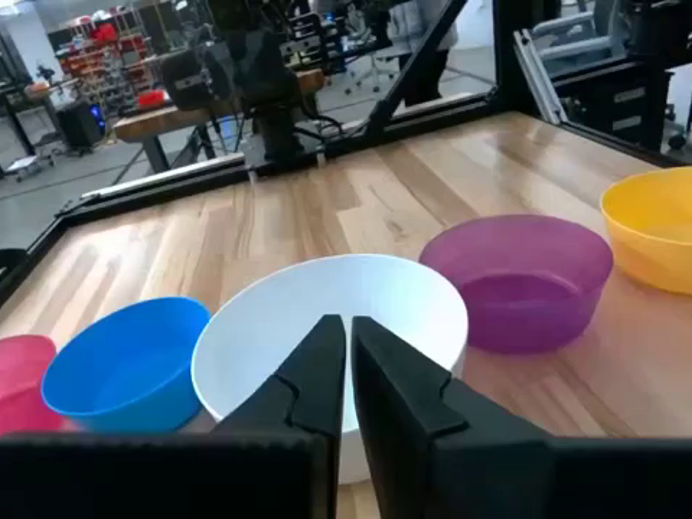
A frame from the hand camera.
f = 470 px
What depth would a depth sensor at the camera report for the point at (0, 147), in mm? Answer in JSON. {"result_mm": 3628}
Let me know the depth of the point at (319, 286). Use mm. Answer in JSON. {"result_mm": 352}
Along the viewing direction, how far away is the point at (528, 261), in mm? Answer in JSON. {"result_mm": 385}
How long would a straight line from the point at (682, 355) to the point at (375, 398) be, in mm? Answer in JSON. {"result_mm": 302}
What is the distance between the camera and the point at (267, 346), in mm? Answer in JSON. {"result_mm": 333}
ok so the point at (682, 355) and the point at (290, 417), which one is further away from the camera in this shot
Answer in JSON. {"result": "point at (682, 355)"}
